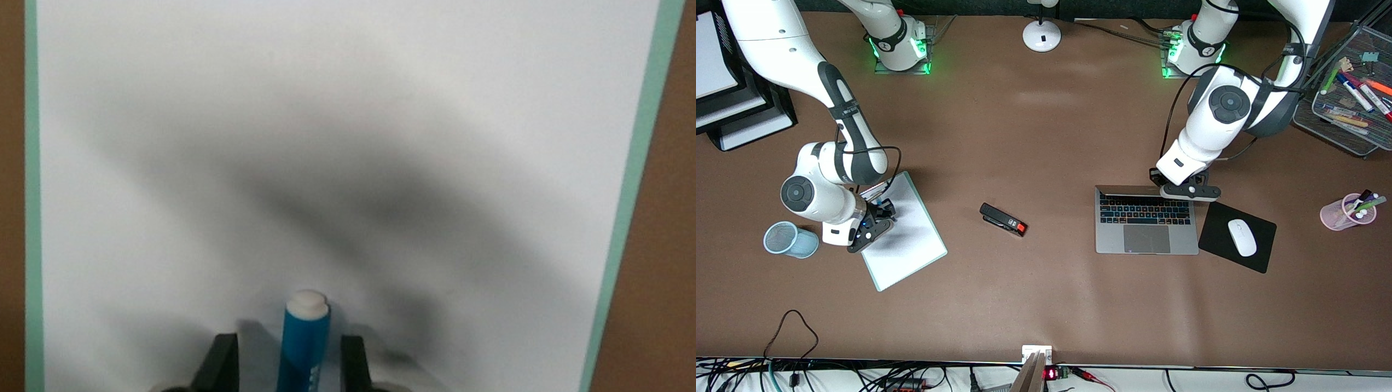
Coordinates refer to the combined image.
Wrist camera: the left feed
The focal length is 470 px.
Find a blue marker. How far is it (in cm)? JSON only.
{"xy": [299, 388], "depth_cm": 16.8}
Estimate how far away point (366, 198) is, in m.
0.17
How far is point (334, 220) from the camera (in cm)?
16.9
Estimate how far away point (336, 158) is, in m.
0.17
